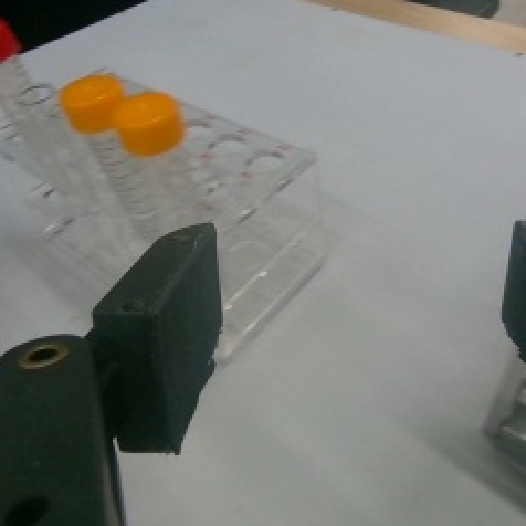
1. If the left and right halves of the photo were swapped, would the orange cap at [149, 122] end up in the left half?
No.
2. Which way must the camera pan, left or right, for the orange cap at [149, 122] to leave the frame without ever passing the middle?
Right.
